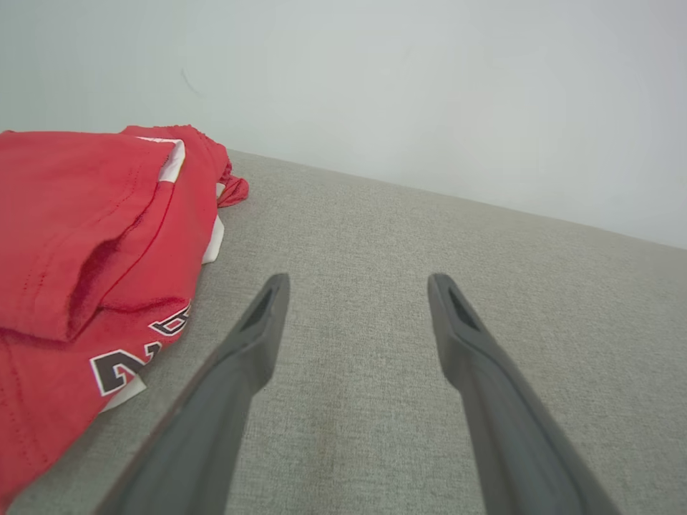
**Question:** Which sits closer to the camera, the red shirt at (33, 229) or the surface at (480, 194), in this frame?
**Answer:** The red shirt at (33, 229).

**Question:** How far does the surface at (119, 372) lie from the point of view of this shot?
**Answer:** About 155 mm.

**Question:** Please give distance of the red shirt at (33, 229) from the surface at (134, 439).
**Answer:** About 108 mm.

**Question:** From where the camera stands, is the surface at (134, 439) or the surface at (229, 440) closer?
**Answer:** The surface at (229, 440).

**Question:** Tell me how far into the scene the surface at (369, 189) sits, measured from the camera.
**Answer:** About 397 mm.

**Question:** Which is at a greater distance from the camera, the surface at (577, 476) or the surface at (545, 166)?
**Answer:** The surface at (545, 166).

